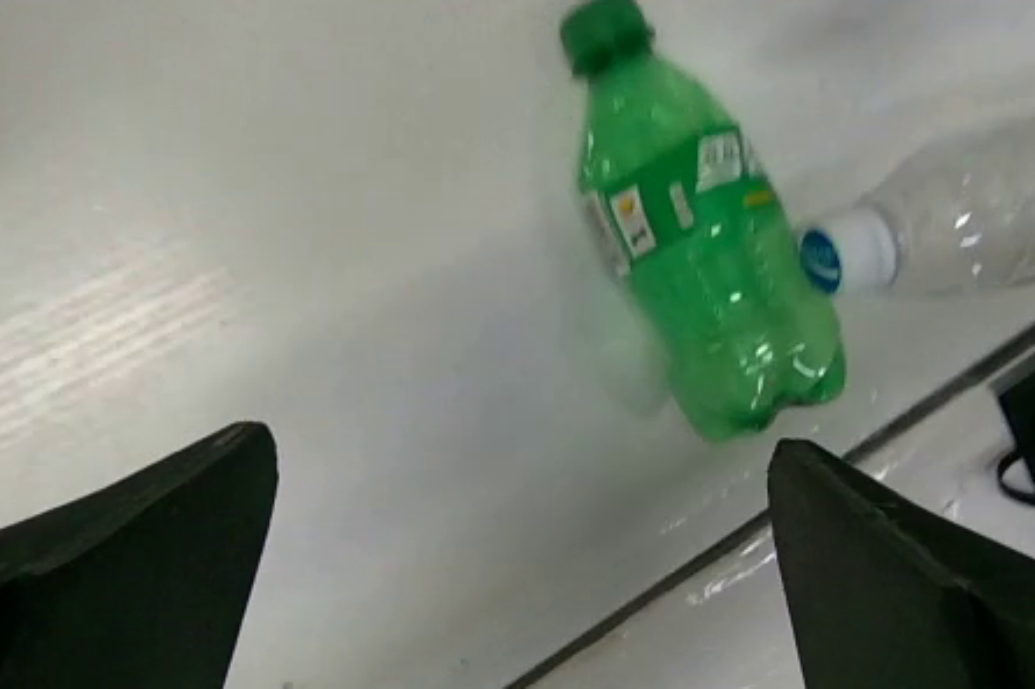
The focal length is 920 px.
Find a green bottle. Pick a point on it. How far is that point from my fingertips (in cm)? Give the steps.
Where the fingertips would meet: pixel (516, 450), depth ≈ 14.9 cm
Green bottle: pixel (689, 222), depth ≈ 29.3 cm
Ahead = object depth − fingertip depth = 29.3 − 14.9 = 14.4 cm
Right of the fingertips ≈ 5.0 cm
Down from the fingertips ≈ -5.7 cm
Straight-line distance = √(ahead² + right² + down²) = √(14.4² + 5.0² + (-5.7)²) = 16.3 cm
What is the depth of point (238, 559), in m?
0.136
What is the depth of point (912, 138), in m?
0.380
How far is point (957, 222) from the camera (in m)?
0.334
